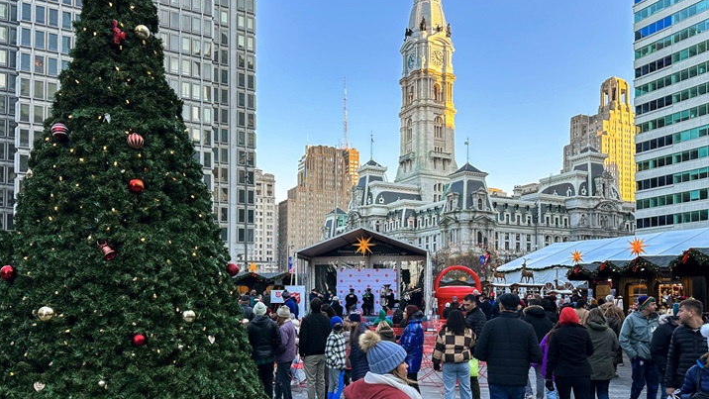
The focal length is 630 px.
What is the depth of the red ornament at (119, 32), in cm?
682.4
